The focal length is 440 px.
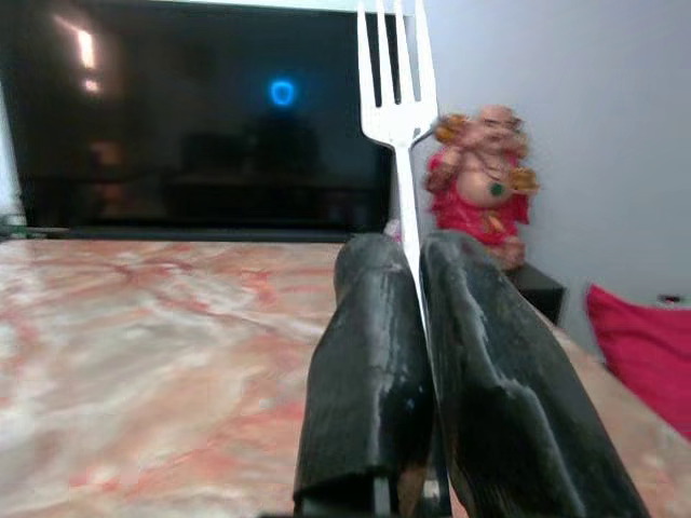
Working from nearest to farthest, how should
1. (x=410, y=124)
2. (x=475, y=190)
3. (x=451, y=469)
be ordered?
(x=451, y=469) → (x=410, y=124) → (x=475, y=190)

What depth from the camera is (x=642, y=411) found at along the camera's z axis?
0.392 metres

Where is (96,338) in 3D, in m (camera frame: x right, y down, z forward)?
(-0.264, 0.088, 0.463)

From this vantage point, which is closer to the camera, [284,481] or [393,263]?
[393,263]

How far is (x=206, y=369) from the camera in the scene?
1.359 ft

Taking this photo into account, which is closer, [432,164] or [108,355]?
[108,355]

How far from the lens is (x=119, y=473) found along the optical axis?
289 millimetres

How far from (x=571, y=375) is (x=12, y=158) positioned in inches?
57.12

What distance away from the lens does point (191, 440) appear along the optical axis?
32.1 centimetres

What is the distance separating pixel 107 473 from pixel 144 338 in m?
0.195

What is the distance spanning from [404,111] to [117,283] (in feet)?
1.980

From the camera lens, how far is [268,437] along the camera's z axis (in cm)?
32.8

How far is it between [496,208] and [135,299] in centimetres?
97.3

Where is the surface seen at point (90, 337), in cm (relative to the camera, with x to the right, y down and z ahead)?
(-27.2, 8.7, 46.5)

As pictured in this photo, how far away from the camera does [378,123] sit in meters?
0.129

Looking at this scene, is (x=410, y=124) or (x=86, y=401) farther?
(x=86, y=401)

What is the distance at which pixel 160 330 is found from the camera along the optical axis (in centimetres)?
48.4

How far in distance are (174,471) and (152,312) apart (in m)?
0.274

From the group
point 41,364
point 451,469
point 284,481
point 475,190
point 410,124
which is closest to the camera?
point 451,469

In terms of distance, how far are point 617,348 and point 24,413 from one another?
2.808ft

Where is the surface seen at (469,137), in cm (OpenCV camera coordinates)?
(34.2, -32.2, 118.0)

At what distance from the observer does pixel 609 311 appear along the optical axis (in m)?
0.800

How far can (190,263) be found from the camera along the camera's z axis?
28.28 inches
